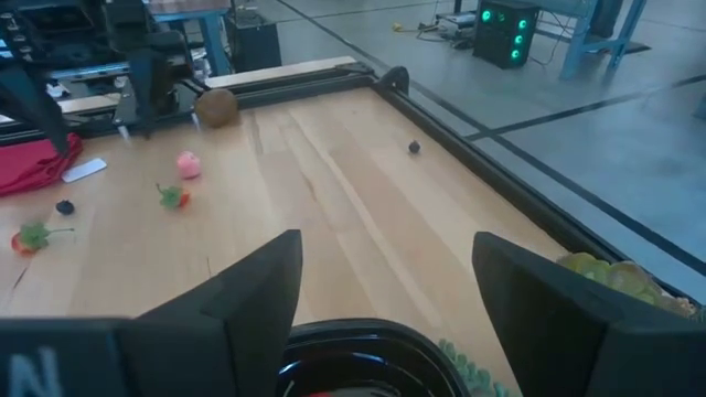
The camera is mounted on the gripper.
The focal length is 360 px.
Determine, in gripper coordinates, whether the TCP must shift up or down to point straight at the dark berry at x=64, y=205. It's down in the gripper's frame.
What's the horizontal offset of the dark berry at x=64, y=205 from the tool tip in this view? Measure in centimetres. My estimate is 34 cm left.
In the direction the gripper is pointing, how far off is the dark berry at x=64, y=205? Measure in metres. Roughly 0.28 m ahead of the tips.
